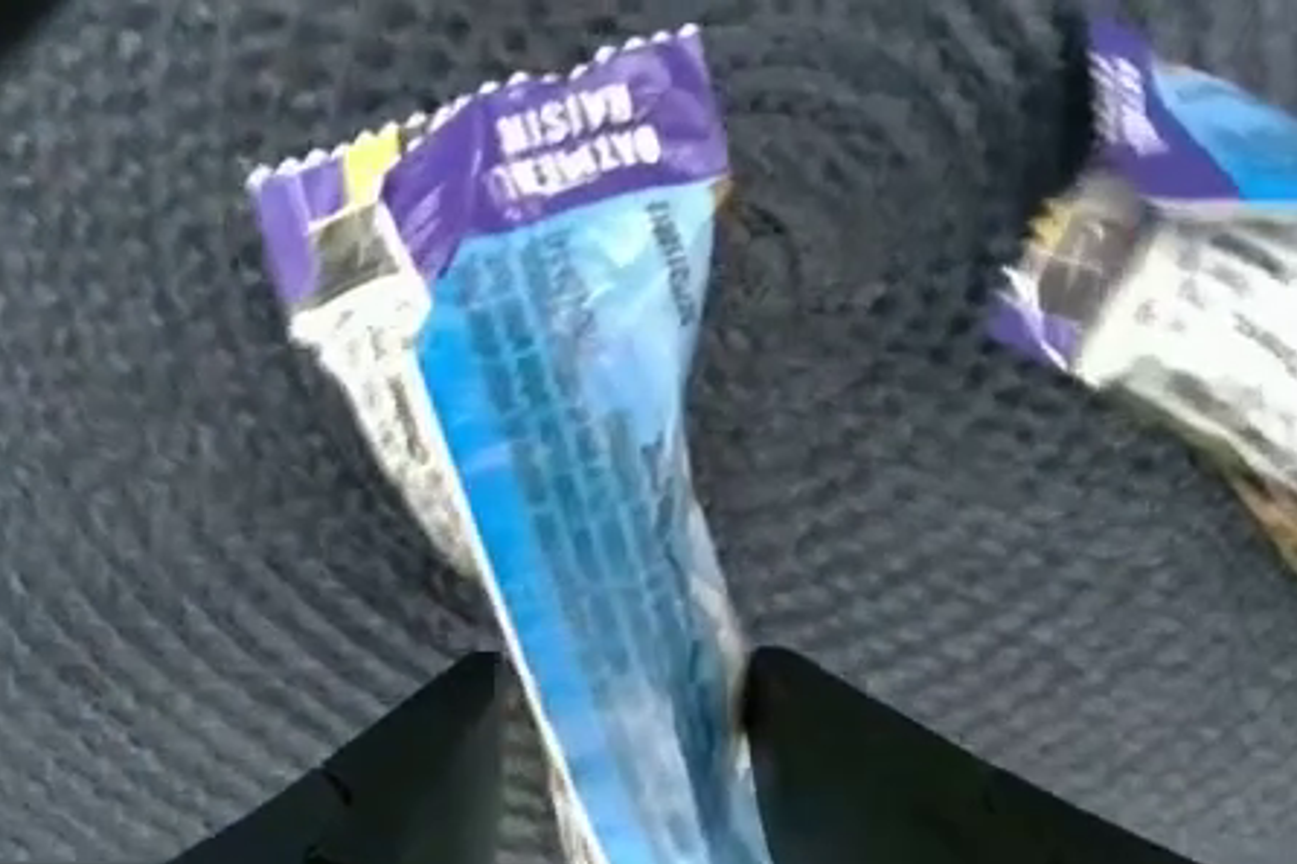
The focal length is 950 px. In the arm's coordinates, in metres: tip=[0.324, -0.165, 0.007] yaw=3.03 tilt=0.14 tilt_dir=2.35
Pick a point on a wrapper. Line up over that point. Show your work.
Wrapper: pixel (615, 685)
Spot straight below the gripper: (635, 697)
Gap right in the picture ~ -0.004 m
Gap up in the picture ~ 0.005 m
Picture right, in the arm's axes = (cos(yaw), sin(yaw)) = (cos(3.03), sin(3.03)) = (-0.994, 0.111)
Picture up, in the arm's axes = (-sin(yaw), cos(yaw)) = (-0.111, -0.994)
Move = gap right * picture right + gap up * picture up = -0.004 * (-0.994, 0.111) + 0.005 * (-0.111, -0.994) = (0.003, -0.005) m
Goal = tip + move = (0.324, -0.165) + (0.003, -0.005) = (0.327, -0.170) m
Length of the move = sqrt(0.003**2 + (-0.005)**2) = 0.006 m
Lined up to begin with (within 0.02 m)? 0.006 < 0.02, so yes
